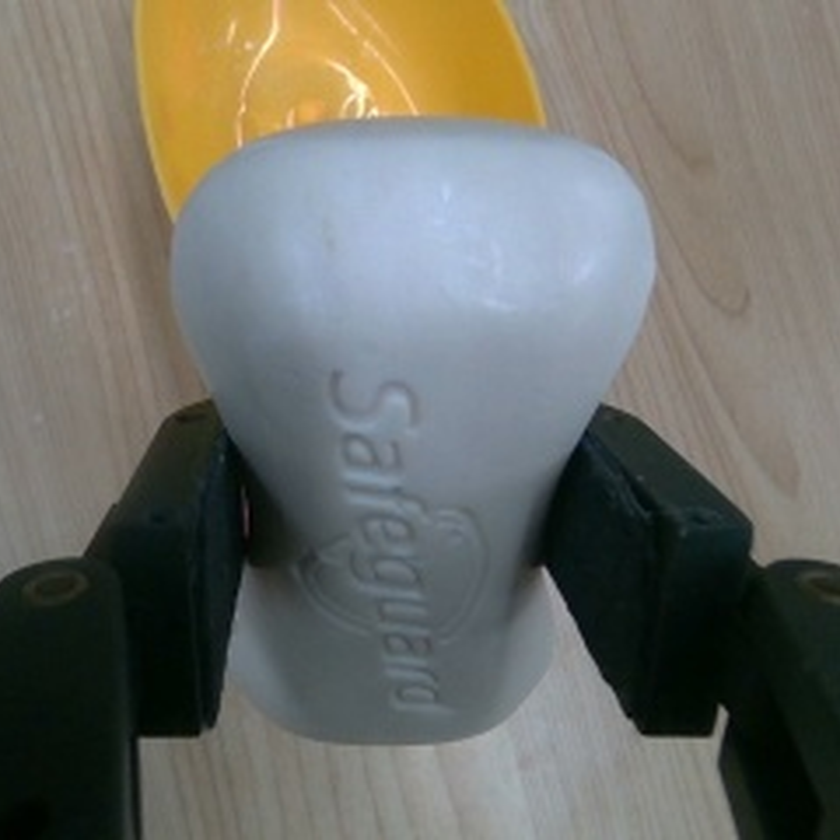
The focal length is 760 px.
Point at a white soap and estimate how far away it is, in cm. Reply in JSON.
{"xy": [414, 253], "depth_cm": 7.0}
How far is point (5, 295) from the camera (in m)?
0.19
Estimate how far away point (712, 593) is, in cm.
7.0
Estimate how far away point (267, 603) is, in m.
0.09
